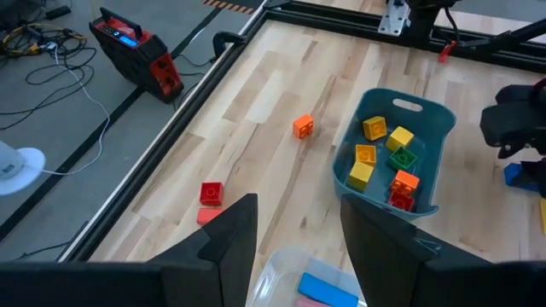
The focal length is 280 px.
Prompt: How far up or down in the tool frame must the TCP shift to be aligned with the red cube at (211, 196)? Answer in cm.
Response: down 15.3 cm

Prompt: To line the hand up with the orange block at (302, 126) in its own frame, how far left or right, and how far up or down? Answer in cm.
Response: right 3.6 cm and down 6.2 cm

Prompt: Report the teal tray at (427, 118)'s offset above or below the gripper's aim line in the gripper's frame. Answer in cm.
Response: down 4.2 cm

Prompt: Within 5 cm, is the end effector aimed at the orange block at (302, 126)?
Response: nope

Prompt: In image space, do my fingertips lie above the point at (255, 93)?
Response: nope

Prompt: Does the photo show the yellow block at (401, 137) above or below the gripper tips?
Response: above

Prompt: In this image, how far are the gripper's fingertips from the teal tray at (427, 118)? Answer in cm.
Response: 43.0 cm

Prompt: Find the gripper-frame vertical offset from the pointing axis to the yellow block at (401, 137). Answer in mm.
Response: down 72 mm

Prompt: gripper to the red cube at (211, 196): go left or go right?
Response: left

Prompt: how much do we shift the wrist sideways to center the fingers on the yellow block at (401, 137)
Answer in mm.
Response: right 198 mm

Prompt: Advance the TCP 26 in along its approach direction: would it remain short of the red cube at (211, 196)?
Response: nope

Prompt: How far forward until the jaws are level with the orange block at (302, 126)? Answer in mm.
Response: 378 mm

